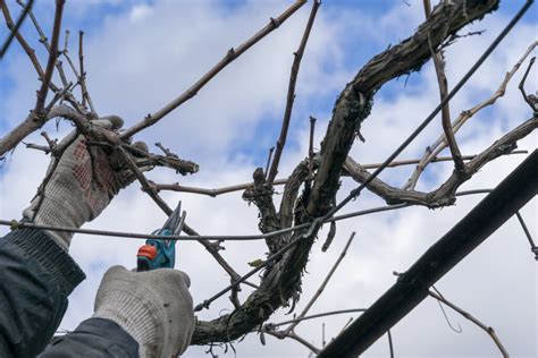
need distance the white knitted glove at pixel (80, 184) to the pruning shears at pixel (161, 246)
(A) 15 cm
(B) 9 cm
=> A
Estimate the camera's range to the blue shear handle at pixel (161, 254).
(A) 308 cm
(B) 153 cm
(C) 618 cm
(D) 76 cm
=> B
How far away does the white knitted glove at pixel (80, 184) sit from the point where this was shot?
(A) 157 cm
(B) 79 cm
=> A
